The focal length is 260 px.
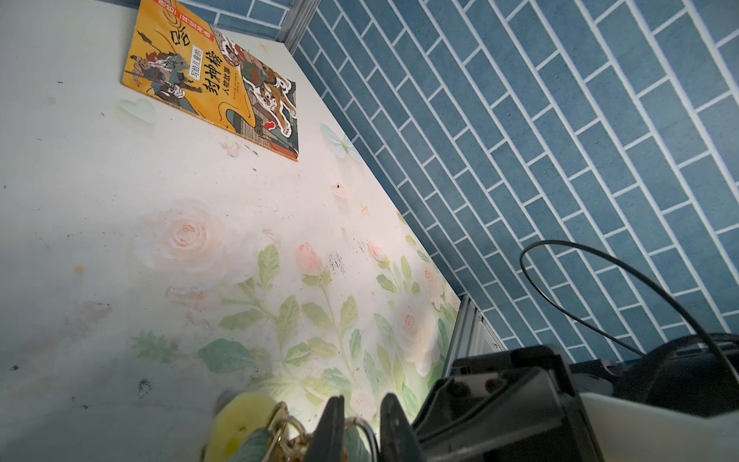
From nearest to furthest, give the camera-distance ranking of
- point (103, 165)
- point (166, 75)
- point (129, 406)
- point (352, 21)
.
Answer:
point (129, 406), point (103, 165), point (166, 75), point (352, 21)

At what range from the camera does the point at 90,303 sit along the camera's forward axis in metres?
0.203

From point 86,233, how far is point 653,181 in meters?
0.752

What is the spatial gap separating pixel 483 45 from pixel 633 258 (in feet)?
1.504

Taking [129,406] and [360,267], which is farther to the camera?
[360,267]

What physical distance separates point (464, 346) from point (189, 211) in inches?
21.76

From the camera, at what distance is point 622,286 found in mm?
525

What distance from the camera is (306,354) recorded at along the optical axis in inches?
12.08

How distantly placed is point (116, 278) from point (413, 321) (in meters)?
0.413

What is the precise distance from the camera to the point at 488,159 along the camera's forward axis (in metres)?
0.550

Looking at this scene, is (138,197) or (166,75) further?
(166,75)

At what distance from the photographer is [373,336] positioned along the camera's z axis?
39.4cm

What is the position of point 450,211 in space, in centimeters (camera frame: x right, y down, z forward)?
(18.8, -3.7, 62.3)

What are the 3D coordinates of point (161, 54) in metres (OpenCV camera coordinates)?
(-0.267, -0.210, 0.346)

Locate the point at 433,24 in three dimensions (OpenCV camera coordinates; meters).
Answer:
(0.117, -0.354, 0.517)

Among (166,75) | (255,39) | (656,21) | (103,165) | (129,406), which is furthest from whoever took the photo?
(255,39)

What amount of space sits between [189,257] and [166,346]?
8.3 cm

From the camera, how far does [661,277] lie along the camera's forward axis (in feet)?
1.614

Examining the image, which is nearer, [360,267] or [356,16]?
[360,267]

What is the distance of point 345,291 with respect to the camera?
1.299 feet

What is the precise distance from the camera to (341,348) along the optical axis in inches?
13.61

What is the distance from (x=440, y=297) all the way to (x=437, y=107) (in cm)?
37.7

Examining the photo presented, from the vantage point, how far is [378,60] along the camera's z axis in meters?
0.579
